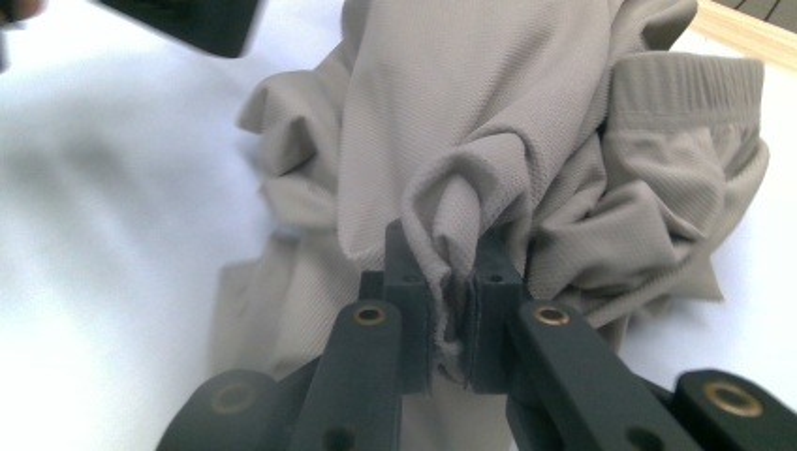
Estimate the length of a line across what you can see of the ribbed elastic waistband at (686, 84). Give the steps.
True size: about 1.7 cm
Edge pixels: (686, 55), (686, 121)
Apparent size = 121 - 55 = 66 px
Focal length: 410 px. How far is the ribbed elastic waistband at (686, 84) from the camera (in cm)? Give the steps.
Depth = focal length * true size / apparent size = 410 * 1.7 / 66 = 10.6 cm
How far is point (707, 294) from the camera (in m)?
0.146
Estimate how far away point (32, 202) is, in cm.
18.0
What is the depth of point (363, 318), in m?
0.071
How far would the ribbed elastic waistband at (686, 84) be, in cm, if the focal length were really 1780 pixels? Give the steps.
Depth = focal length * true size / apparent size = 1780 * 1.7 / 66 = 45.8 cm
